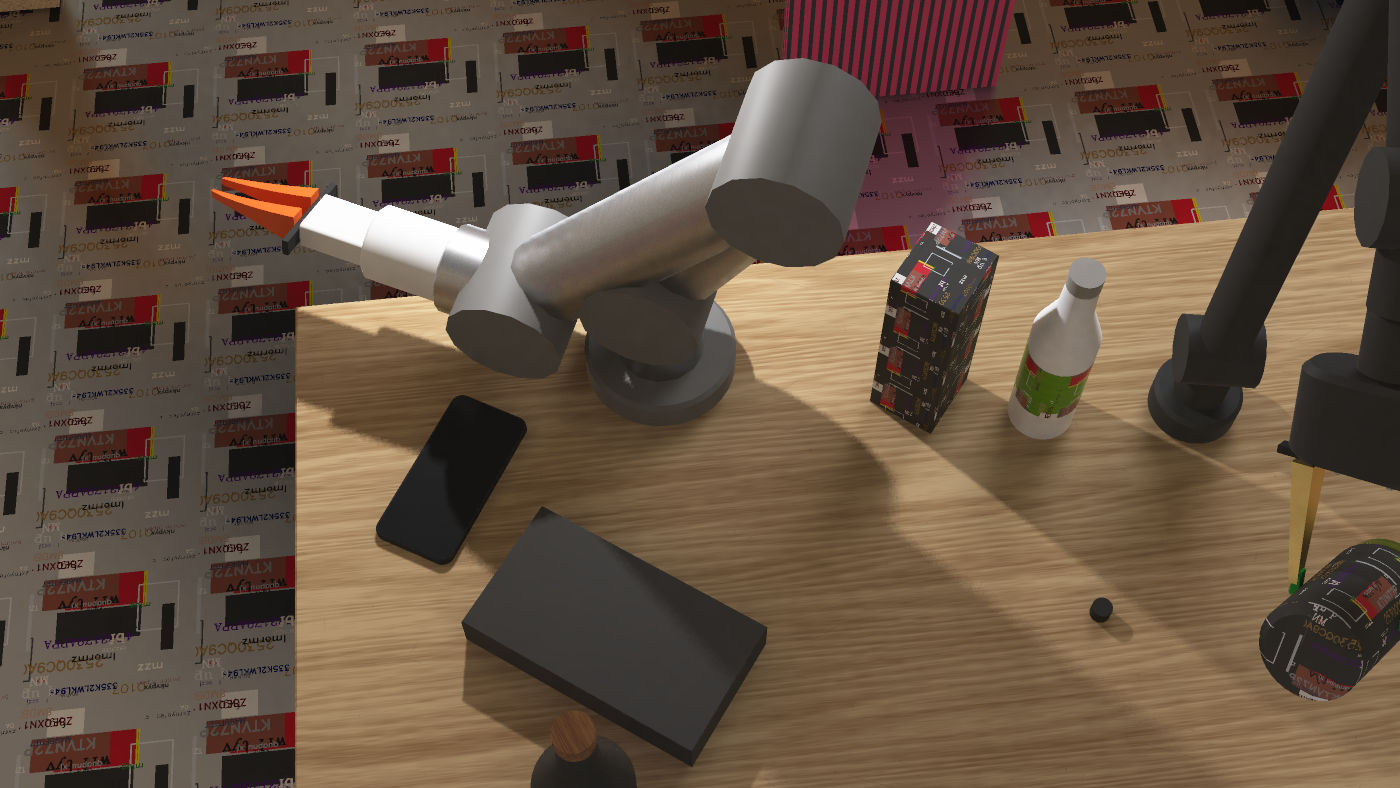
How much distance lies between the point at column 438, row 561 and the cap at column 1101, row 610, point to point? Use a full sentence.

Measured in 3D, the distance from the point at column 438, row 561 to the cap at column 1101, row 610 is 58cm.

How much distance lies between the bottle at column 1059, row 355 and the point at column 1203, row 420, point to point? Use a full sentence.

Measured in 3D, the distance from the bottle at column 1059, row 355 to the point at column 1203, row 420 is 18cm.

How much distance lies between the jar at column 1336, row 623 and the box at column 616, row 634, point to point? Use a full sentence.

Measured in 3D, the distance from the jar at column 1336, row 623 to the box at column 616, row 634 is 61cm.

